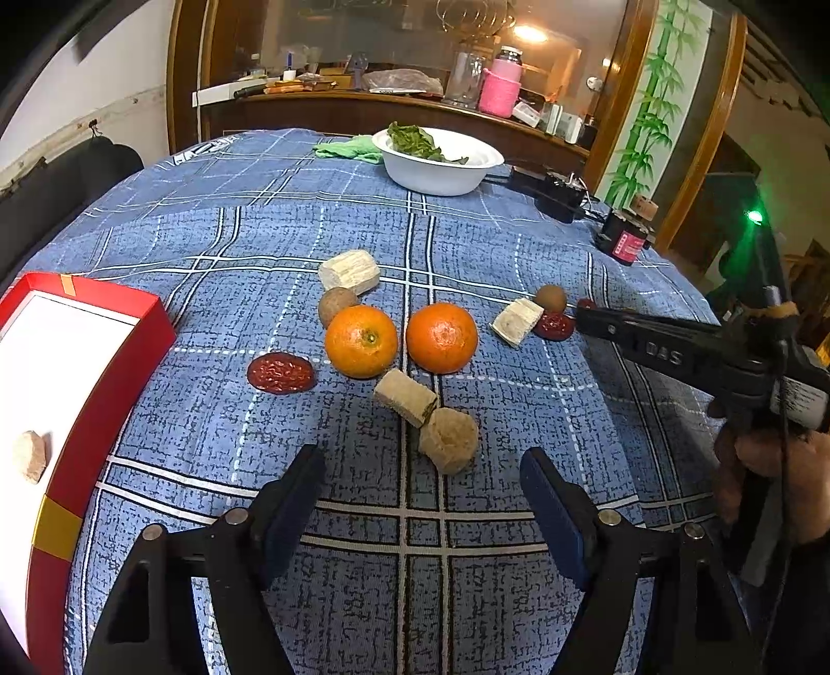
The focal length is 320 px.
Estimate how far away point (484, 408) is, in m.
0.15
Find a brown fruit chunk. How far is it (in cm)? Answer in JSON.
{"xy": [338, 298], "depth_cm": 15.5}
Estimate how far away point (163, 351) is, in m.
0.13
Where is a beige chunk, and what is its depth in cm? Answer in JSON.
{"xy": [447, 441], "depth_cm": 12.2}
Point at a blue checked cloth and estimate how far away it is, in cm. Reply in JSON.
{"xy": [416, 570], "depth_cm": 10.0}
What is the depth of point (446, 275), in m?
0.22
